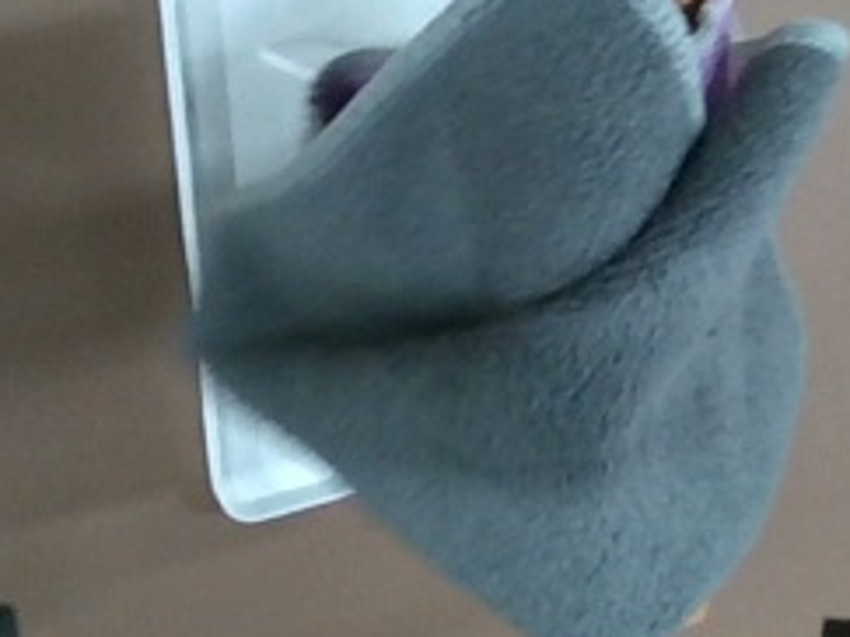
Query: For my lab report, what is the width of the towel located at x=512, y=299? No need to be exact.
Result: 12 cm.
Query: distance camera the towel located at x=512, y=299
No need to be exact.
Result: 23 cm.
